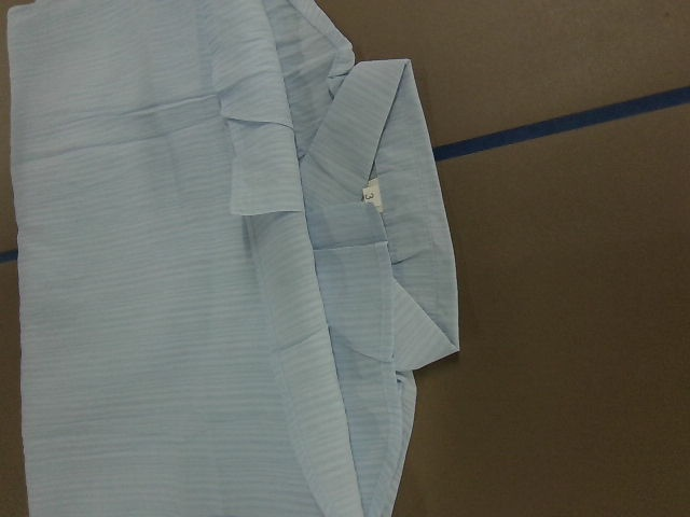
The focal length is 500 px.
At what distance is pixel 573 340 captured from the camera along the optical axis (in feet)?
0.97

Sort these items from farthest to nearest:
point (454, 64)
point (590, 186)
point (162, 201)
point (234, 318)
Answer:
1. point (162, 201)
2. point (234, 318)
3. point (454, 64)
4. point (590, 186)

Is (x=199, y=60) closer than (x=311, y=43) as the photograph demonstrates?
No

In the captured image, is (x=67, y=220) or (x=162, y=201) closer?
(x=162, y=201)

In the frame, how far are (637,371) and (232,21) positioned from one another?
0.38m

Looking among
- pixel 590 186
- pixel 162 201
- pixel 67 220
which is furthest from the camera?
pixel 67 220

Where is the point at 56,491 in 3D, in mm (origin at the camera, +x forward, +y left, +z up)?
(406, 237, -192)

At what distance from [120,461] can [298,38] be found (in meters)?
0.36

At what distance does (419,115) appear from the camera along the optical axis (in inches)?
13.39

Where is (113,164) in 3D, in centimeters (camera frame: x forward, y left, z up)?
(42.6, 19.9, 7.9)

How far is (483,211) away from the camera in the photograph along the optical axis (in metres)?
0.32

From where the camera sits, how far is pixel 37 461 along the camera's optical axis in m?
0.42

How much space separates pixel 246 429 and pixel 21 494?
235mm

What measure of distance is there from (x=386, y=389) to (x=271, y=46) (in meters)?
0.27

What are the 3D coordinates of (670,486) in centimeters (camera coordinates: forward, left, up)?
(27.1, -17.7, -12.6)

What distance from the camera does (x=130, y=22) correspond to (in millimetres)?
440

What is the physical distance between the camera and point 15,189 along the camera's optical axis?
46.2 cm

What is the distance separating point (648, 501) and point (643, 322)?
0.10m

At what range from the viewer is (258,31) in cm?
39.1

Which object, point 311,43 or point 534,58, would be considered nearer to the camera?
point 534,58

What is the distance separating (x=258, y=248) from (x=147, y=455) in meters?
0.18

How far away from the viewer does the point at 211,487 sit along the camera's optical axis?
0.36 m

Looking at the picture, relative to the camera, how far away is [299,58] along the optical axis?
1.237ft
